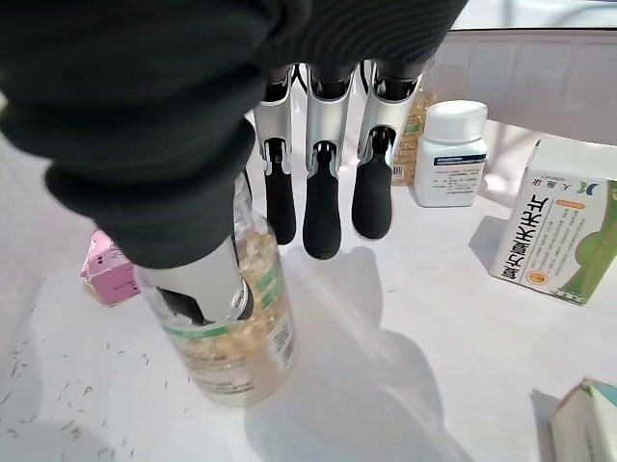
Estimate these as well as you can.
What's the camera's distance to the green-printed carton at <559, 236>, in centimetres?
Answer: 13.5 cm
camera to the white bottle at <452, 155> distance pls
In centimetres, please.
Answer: 20.3 cm
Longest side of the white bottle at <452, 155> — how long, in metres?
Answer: 0.074 m
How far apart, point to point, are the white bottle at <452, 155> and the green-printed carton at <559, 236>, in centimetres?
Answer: 8.9 cm
